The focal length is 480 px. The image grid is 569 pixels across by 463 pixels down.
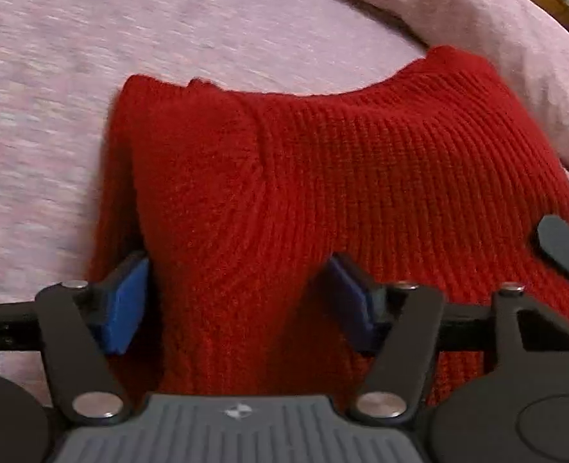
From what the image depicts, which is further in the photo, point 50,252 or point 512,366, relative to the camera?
point 50,252

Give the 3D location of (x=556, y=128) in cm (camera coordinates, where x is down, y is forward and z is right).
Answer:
(-17.5, 80.7, 53.1)

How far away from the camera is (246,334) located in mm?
133

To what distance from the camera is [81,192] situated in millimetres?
217

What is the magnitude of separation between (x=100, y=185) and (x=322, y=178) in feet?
0.391

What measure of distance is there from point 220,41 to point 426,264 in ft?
0.946

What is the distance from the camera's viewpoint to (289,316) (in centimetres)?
14.1

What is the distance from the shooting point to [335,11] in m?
0.567

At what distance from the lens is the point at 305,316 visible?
5.65 inches

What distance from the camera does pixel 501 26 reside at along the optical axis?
66.2cm

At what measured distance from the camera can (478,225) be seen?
6.58 inches

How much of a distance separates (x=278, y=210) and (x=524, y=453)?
11.6 cm

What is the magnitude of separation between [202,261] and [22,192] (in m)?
0.113

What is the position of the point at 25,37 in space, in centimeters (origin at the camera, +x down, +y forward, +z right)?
(-11.2, 24.0, -15.5)

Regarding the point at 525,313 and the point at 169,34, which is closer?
the point at 525,313

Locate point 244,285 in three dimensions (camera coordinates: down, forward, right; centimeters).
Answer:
(1.6, 13.8, -1.1)

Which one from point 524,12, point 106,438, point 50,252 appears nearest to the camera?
point 106,438

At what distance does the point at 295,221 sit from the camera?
15.7 cm

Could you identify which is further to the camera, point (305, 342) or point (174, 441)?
point (305, 342)

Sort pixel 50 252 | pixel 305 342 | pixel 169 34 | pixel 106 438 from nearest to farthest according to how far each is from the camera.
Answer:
1. pixel 106 438
2. pixel 305 342
3. pixel 50 252
4. pixel 169 34

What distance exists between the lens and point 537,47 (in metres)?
0.729

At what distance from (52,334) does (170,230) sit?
0.070 metres
